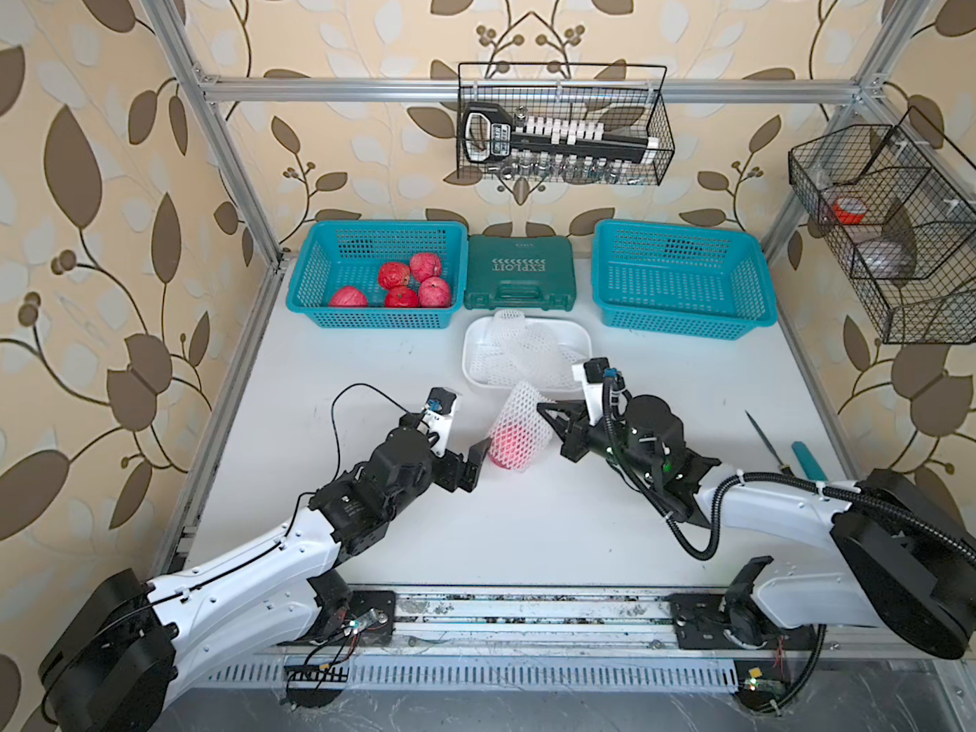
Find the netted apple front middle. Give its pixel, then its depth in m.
(394, 275), 1.120 m
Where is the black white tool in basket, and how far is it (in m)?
(525, 145), 0.871 m
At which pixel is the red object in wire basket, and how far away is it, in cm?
(848, 210), 82.2 cm
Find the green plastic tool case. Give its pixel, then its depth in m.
(503, 272), 1.140 m
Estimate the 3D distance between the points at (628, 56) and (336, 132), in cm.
56.5
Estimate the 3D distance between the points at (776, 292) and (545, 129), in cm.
74.4
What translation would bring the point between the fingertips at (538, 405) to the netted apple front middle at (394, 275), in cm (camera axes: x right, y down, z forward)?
-28.3, -22.6, 29.9
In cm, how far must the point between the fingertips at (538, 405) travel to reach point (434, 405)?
19.7
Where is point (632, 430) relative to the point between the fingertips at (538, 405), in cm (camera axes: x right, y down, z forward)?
10.1, -0.3, -17.5
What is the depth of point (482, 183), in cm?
111.9
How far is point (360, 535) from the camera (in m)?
0.596
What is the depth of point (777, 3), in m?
0.834
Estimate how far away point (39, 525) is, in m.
0.629
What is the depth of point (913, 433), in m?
0.841
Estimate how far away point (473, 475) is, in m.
0.734
